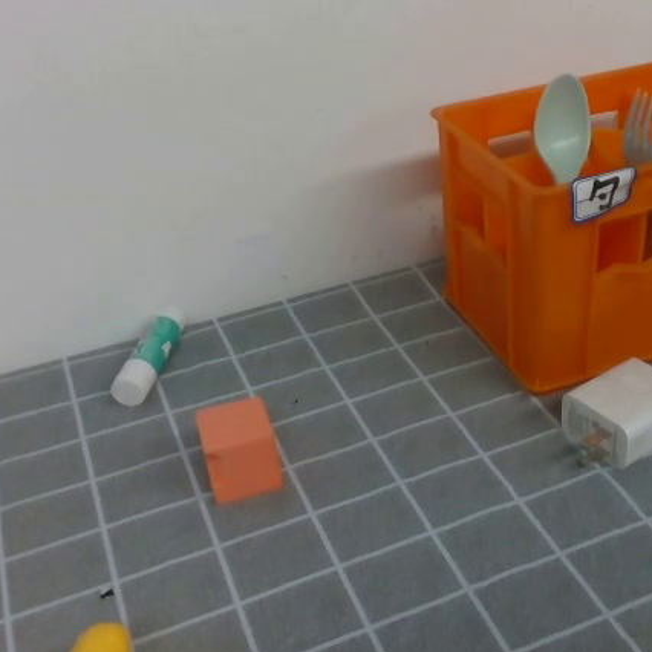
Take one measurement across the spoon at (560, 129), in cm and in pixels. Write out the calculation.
Real size ≈ 3.2 cm
Opposite edges: (533, 129), (590, 129)
Apparent size = 590 - 533 = 57 px
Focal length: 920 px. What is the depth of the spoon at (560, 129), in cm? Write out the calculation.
Depth = focal length · real size / apparent size = 920 · 3.2 / 57 = 51.6 cm
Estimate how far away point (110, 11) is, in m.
0.509
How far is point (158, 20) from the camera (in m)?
0.522
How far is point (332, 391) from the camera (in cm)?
56.0
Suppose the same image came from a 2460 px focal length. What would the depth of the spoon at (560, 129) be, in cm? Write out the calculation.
Depth = focal length · real size / apparent size = 2460 · 3.2 / 57 = 138.1 cm
